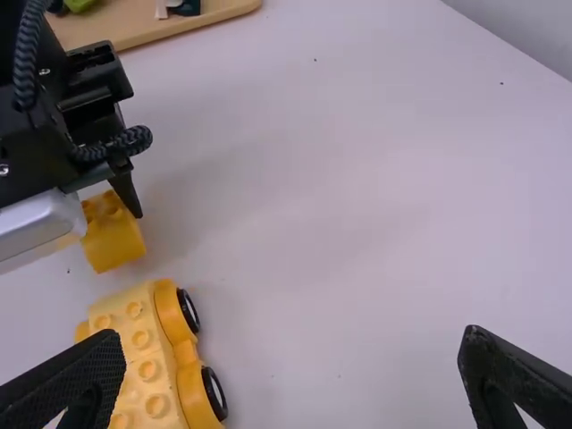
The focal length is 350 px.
What depth does the camera see the black wheel near 188,307 at?
A) 40.3 cm
B) 84.8 cm
C) 19.1 cm
=> C
Where's the black wheel near 188,307 relative to the claw, left or right?
A) left
B) right
=> A
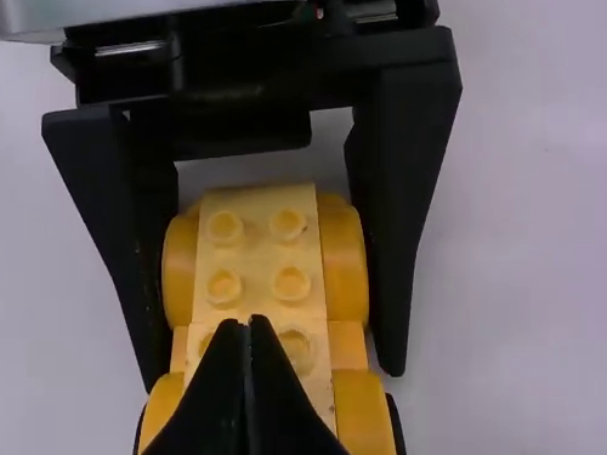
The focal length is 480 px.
What depth does the camera see the curved yellow block near 366,433 at?
A) 9.7 cm
B) 15.8 cm
=> A
Where's the curved yellow block near 366,433 relative to the claw, left or right?
A) right
B) left
=> A
